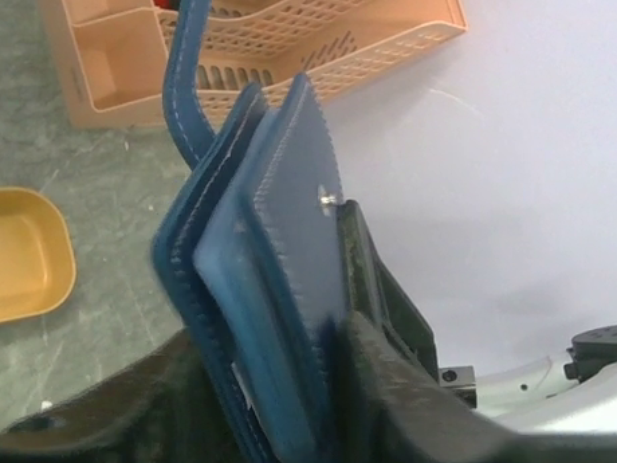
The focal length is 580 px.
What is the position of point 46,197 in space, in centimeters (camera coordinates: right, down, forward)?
(-21.4, -2.7, 47.0)

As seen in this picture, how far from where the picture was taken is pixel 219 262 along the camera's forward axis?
103 millimetres

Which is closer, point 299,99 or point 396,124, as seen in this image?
point 299,99

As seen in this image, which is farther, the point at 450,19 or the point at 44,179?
the point at 450,19

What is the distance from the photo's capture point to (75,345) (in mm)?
500

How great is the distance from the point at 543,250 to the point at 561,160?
0.11 metres

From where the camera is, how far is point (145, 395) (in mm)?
87

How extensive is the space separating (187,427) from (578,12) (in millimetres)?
649

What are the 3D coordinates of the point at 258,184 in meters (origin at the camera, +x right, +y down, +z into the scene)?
(-0.010, -0.010, 0.120)

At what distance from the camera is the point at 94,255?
1.754 ft

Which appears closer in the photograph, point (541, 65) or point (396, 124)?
point (541, 65)

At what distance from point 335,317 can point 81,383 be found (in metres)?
0.42

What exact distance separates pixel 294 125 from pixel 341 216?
0.04 m

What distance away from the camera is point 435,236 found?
30.17 inches

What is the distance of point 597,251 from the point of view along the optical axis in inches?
25.65

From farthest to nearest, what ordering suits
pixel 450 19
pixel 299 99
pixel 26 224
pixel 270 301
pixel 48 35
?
pixel 450 19, pixel 48 35, pixel 26 224, pixel 299 99, pixel 270 301

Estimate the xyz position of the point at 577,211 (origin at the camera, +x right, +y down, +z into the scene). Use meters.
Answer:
(0.304, -0.023, 0.653)

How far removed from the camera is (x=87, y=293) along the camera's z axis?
1.709 ft

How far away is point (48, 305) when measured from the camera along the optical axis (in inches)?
18.36

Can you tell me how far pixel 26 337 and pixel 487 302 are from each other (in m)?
0.54

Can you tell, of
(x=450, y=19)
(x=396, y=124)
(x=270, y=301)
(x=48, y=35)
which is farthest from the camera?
(x=396, y=124)

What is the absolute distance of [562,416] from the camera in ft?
1.21

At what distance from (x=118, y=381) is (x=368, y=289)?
10.4cm
